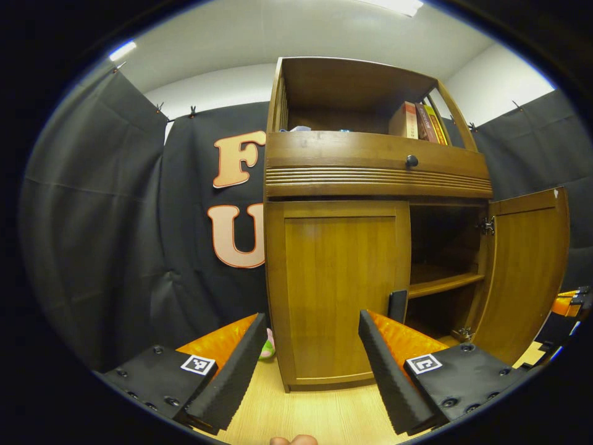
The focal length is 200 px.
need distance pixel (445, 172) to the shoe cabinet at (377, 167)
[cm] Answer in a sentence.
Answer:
The 3D distance between pixel (445, 172) and the shoe cabinet at (377, 167) comes to 17.9 cm.
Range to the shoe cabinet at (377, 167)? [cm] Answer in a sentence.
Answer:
Measured from the camera, the shoe cabinet at (377, 167) is 34.2 cm away.
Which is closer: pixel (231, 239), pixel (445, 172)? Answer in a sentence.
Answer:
Checking pixel (231, 239) against pixel (445, 172), the one with less depth is pixel (445, 172).
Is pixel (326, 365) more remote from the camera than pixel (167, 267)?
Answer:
nope
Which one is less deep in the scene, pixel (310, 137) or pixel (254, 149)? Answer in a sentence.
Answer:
Of the two, pixel (310, 137) and pixel (254, 149), the one nearest the camera is pixel (310, 137).
